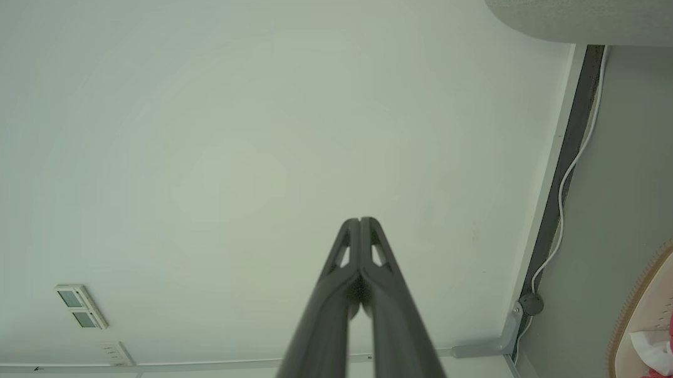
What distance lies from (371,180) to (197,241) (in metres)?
0.403

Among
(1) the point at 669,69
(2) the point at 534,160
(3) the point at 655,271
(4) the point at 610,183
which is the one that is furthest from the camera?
(2) the point at 534,160

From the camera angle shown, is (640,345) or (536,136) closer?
(640,345)

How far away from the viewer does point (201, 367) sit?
2.810 feet

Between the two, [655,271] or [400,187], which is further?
[400,187]

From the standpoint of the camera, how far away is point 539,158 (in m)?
0.595

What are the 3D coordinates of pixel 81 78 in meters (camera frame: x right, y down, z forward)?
(-0.436, -0.190, 0.544)

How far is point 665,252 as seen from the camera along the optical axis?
0.292 meters

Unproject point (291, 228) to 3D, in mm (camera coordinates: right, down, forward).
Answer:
(-94, 85, 671)

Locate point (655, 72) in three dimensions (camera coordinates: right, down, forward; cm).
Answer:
(45.6, -16.8, 41.1)

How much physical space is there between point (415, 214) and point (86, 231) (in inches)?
28.16

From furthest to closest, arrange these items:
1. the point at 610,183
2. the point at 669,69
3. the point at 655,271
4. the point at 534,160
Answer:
the point at 534,160 > the point at 610,183 > the point at 669,69 > the point at 655,271

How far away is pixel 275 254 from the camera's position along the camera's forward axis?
702 mm

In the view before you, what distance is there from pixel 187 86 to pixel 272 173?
209 millimetres

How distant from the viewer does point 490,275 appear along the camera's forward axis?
72.5 cm

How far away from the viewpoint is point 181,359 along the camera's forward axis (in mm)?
866

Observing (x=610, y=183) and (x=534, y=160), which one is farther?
(x=534, y=160)

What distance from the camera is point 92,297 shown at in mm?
771

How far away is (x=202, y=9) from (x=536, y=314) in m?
0.946

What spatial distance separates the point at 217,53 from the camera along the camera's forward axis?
52.2 centimetres

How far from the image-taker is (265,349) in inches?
33.20

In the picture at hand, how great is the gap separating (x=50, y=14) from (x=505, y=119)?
0.785 metres

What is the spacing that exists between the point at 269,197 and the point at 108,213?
0.345 metres
